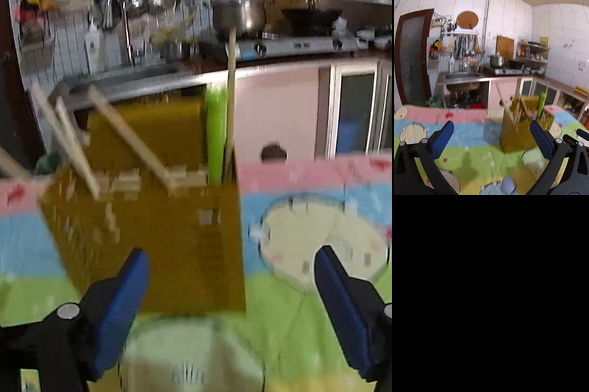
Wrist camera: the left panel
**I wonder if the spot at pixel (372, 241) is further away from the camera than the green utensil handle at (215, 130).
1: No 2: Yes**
2: Yes

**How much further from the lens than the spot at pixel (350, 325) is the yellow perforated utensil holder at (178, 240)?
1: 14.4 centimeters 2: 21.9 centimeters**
1: 14.4 centimeters

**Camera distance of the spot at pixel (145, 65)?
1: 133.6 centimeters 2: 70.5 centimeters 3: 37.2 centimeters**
1: 133.6 centimeters

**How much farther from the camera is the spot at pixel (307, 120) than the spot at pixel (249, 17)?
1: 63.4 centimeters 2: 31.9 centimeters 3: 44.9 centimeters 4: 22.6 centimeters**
4: 22.6 centimeters

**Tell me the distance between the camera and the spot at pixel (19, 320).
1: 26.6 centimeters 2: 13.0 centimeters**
1: 26.6 centimeters

